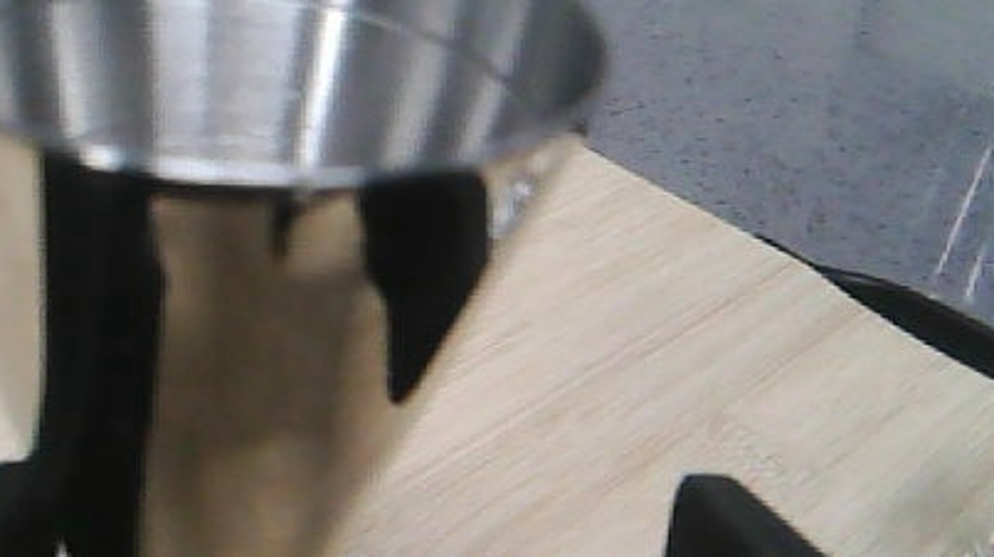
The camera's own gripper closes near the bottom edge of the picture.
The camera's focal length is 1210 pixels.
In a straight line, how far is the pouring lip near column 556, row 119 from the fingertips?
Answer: Something like 0.056 m.
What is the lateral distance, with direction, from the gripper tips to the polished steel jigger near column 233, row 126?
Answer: Estimate: 0.010 m left.
